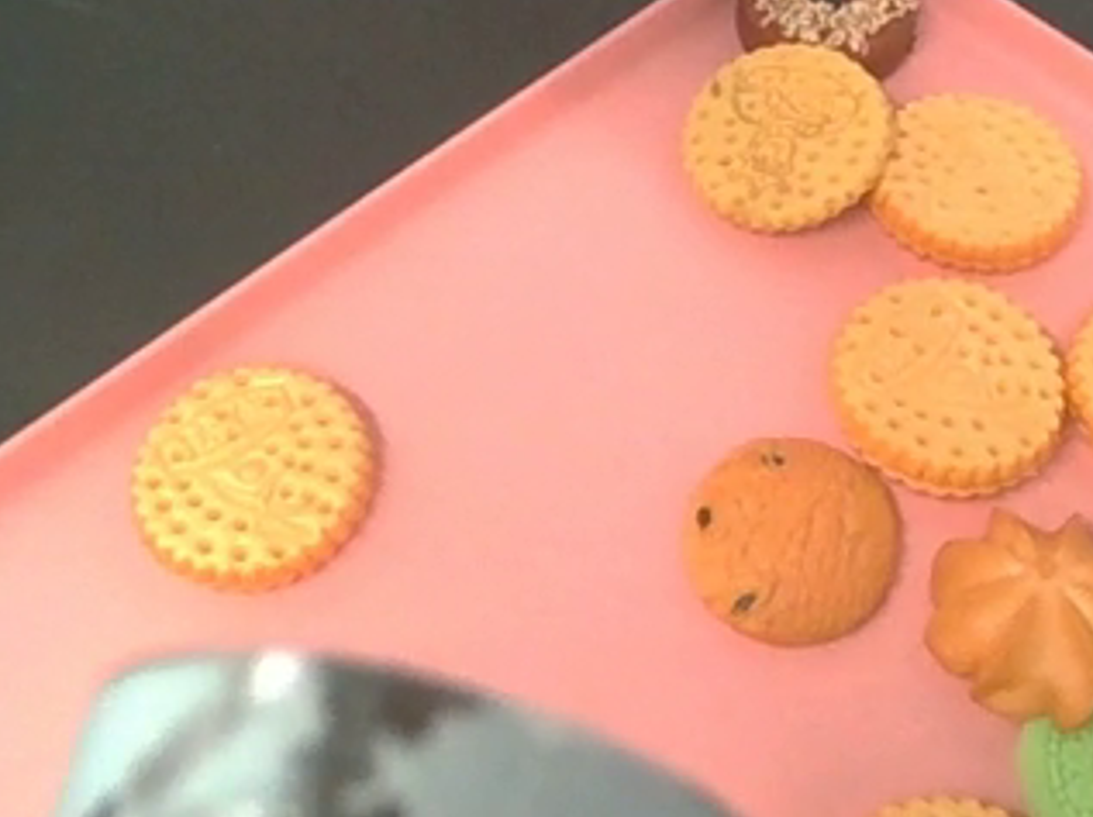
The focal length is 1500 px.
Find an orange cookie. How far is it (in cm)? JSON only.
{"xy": [798, 525], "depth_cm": 28.6}
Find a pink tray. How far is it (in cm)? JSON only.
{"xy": [563, 367], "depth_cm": 31.7}
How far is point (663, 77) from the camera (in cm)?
36.7
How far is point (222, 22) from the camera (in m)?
0.389
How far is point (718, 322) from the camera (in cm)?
32.3
